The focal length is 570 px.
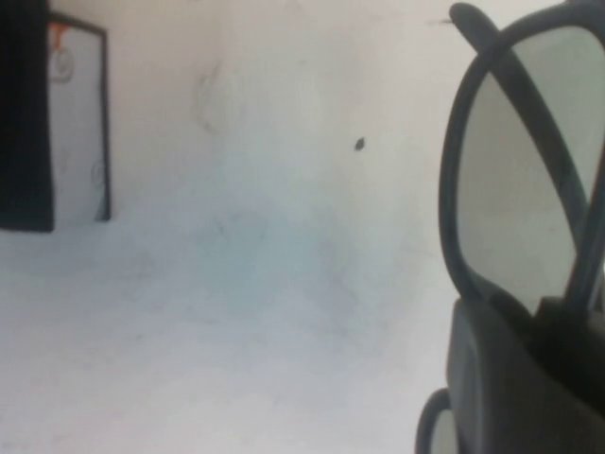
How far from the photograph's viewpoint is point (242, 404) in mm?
215

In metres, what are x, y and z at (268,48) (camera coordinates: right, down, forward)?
(-0.011, -0.063, 0.191)

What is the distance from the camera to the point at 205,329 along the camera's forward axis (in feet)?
0.704

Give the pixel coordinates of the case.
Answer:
(27,113)

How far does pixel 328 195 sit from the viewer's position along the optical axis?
196 mm

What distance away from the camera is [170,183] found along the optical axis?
0.206 meters

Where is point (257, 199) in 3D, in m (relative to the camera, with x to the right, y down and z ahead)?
(-0.015, -0.014, 0.202)

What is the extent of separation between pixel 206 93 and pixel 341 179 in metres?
0.055

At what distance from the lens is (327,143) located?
0.193m

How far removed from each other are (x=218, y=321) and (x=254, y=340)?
15 mm

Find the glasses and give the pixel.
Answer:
[516,189]

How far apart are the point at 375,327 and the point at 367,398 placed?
0.092ft

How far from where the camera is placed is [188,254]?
0.690ft

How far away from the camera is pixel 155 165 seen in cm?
20.6

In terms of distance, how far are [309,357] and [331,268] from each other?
0.034m

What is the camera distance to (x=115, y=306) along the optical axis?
220 millimetres
